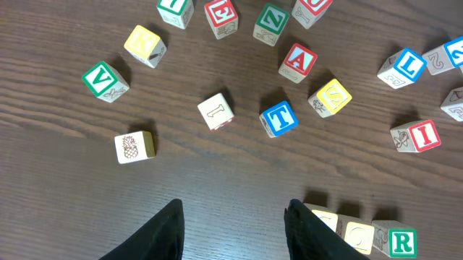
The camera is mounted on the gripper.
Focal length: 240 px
If the red-edged block at x=423, y=132 and the yellow block at x=142, y=42 traded places, would the yellow block at x=142, y=42 end up to the left or right of the red-edged block at x=423, y=132? Return JSON.
Answer: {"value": "right"}
Would shoving the yellow block at x=142, y=42 leftward bring it closer to the middle of the picture? Return JSON.
Answer: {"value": "no"}
To put the red-edged block at x=423, y=132 dead centre, is aiming the camera a bit more to the left the correct fix? Return JSON.
Answer: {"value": "no"}
From the camera's view, which side of the gripper is the pineapple block at x=134, y=143 not on, left or right? Return JSON.
Answer: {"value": "right"}
If you stood where the camera is, facing the same way, which way, left or right, would you turn your head to look straight at the pineapple block at x=134, y=143? Return JSON.
Answer: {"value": "left"}
